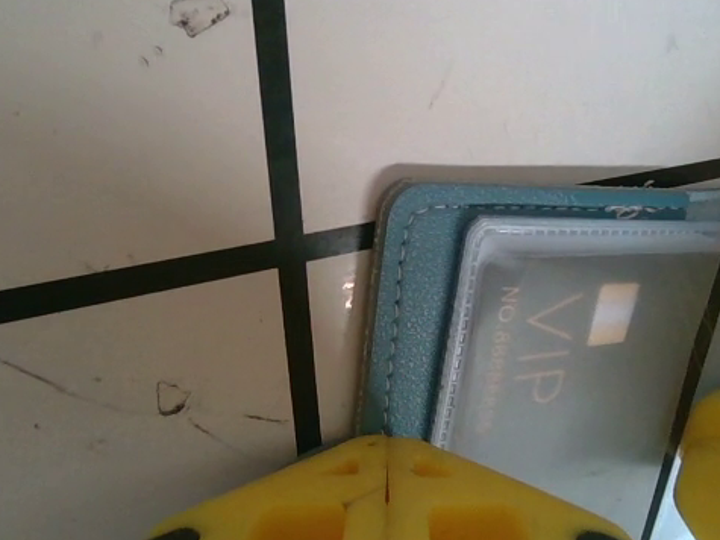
Query: From this vantage point, how far off is the card at (578, 334) (centimeters)? Roughly is fine. Tell me briefly.
Result: It's about 10 cm away.
Query: Estimate depth: the point at (31, 516). (Unit: centimeters) Roughly is fine. Tell me briefly.
Result: Somewhere near 8 cm.
Query: Could you estimate how far the point at (43, 507) is from the camera (centimeters)? Roughly is fine. Tell me briefly.
Result: Approximately 8 cm.
Query: Report the depth value at the point at (240, 144). (Unit: centimeters) Roughly is fine. Tell me briefly.
Result: Roughly 7 cm.
Query: What distance separates the point at (246, 229) from the point at (43, 507) (centimeters)? Roughly is fine. Tell me briefly.
Result: Best guess: 4 cm.
Query: Depth of the point at (410, 65) from the viewer (centimeters)? Roughly is fine. Tell me briefly.
Result: About 8 cm from the camera.
